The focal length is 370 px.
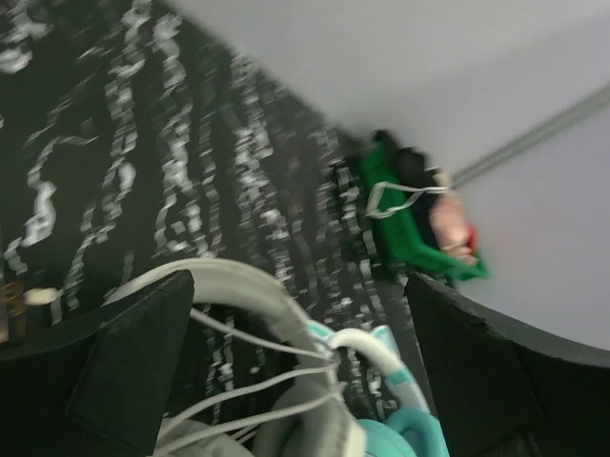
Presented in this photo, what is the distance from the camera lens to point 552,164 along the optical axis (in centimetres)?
86.0

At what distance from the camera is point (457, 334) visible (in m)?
0.103

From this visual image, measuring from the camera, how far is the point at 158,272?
0.259 meters

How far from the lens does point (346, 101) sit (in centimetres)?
74.4

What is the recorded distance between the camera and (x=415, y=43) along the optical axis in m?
0.653

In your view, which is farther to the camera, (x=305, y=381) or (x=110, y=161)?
(x=110, y=161)

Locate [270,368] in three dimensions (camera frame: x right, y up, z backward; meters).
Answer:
(-0.034, -0.128, -0.345)

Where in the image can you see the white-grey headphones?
(286, 381)

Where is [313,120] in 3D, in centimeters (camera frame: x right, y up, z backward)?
(1.2, 20.5, -68.1)

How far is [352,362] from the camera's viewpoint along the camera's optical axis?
0.441 meters

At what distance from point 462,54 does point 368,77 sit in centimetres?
17.8

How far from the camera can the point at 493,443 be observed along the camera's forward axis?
3.26 inches

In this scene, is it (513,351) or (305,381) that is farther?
(305,381)

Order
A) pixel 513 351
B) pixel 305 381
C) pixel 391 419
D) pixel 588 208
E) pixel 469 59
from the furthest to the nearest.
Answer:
pixel 588 208 > pixel 469 59 > pixel 391 419 > pixel 305 381 > pixel 513 351

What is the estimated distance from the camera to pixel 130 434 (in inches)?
3.82

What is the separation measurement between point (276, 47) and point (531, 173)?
67.0 cm

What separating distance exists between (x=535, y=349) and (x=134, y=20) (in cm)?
51.9

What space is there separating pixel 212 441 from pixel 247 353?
5.96 inches
